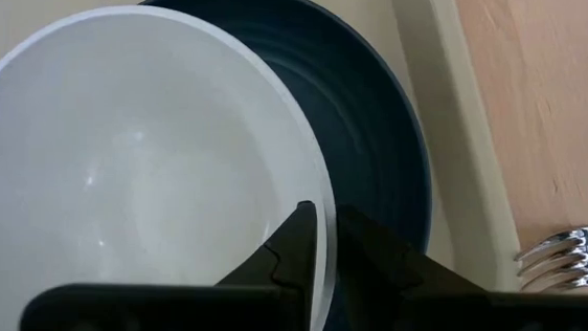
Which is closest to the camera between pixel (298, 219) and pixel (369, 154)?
Pixel (298, 219).

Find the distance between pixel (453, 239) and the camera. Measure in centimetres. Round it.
16 centimetres.

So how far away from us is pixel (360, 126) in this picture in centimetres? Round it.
16 centimetres.

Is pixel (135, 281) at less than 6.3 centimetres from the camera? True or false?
False.

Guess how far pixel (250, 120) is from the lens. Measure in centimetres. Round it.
13 centimetres.

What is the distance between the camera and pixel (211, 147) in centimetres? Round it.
15 centimetres.

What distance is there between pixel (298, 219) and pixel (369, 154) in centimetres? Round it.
8 centimetres.

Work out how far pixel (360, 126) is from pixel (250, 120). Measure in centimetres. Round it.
6 centimetres.

